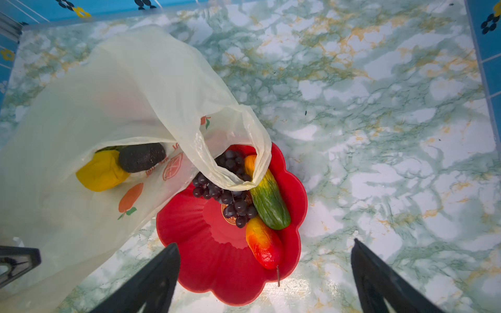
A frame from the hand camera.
Is the red flower-shaped plate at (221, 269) sitting left or right of the fingertips? left
What depth would a depth sensor at the camera report for the red flower-shaped plate? I'd say 29.5 centimeters.
